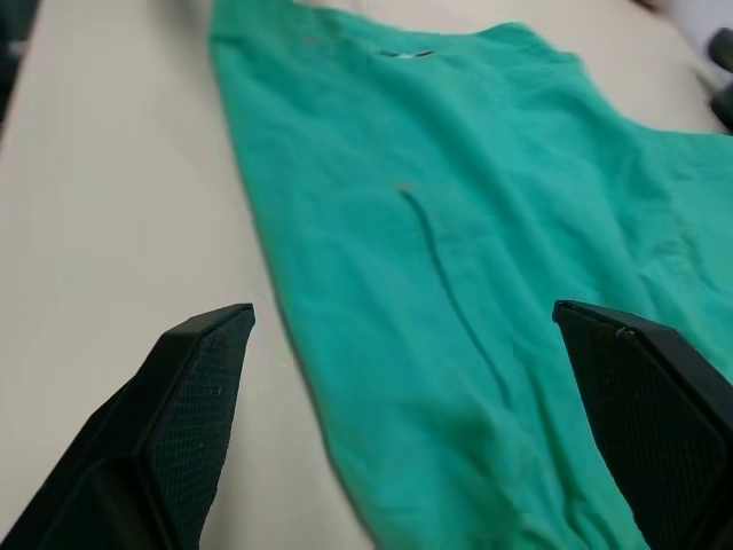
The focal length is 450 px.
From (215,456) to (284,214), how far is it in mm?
123

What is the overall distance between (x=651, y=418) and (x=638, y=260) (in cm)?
22.0

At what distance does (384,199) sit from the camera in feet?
0.688

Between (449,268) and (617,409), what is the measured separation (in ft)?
0.413

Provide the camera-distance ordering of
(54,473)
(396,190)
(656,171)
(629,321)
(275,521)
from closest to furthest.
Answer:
(54,473) < (629,321) < (275,521) < (396,190) < (656,171)

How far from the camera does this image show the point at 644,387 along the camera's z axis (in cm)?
7.2

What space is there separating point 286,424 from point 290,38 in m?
0.198

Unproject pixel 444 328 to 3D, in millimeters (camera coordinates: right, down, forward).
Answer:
(33, 21, 185)

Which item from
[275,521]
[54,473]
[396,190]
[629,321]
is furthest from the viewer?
[396,190]

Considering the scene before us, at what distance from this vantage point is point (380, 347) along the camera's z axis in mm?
168

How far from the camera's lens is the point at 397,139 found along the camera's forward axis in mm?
237

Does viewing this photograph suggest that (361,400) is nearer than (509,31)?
Yes

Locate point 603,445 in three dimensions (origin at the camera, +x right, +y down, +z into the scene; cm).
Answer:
(4.4, 3.1, 8.3)

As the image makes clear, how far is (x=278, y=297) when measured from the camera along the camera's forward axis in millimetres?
171

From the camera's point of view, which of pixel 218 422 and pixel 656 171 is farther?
pixel 656 171

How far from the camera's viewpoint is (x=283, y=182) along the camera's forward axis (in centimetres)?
19.7

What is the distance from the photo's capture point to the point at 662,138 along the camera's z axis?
0.364m

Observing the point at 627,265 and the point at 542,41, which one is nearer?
the point at 627,265

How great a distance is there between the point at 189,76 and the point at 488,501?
0.220 meters

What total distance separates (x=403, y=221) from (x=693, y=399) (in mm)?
154

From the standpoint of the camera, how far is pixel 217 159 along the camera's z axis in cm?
19.6

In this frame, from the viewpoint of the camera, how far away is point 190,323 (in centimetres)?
8.6

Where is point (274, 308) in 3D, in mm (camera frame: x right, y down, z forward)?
(-33, 12, 168)
